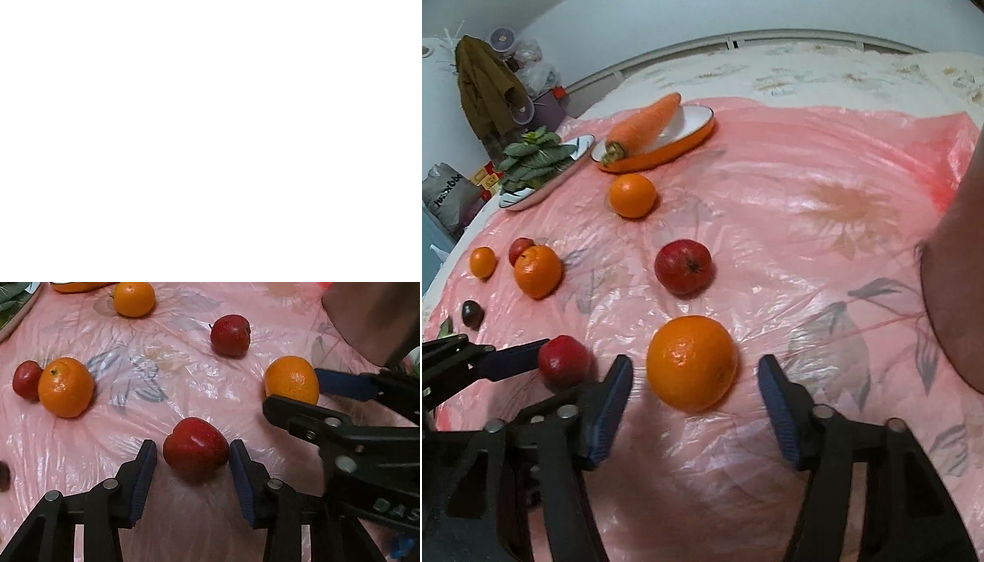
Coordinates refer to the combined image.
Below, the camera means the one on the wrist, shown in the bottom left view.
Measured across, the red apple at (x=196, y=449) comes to 3.1 cm.
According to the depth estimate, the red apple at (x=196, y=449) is 9.7 cm from the camera.
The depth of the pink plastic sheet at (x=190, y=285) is 20.1 cm.
